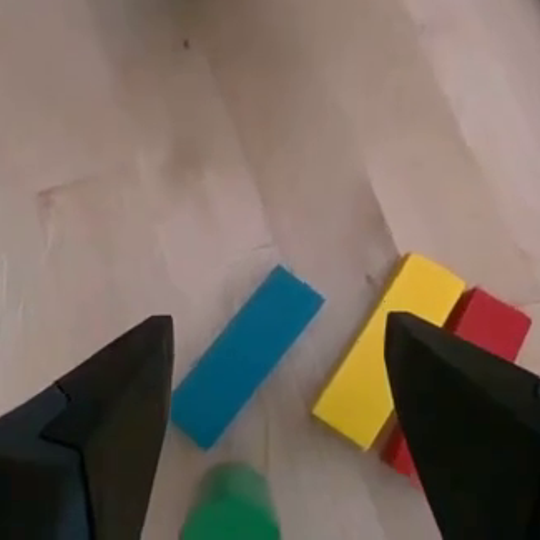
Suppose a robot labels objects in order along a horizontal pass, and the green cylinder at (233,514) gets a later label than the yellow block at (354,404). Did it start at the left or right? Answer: right
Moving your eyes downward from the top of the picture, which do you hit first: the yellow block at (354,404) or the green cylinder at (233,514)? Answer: the yellow block
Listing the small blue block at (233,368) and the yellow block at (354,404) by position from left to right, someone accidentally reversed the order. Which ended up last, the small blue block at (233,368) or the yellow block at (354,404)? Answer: the small blue block
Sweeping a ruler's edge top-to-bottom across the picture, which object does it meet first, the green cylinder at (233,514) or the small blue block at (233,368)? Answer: the small blue block
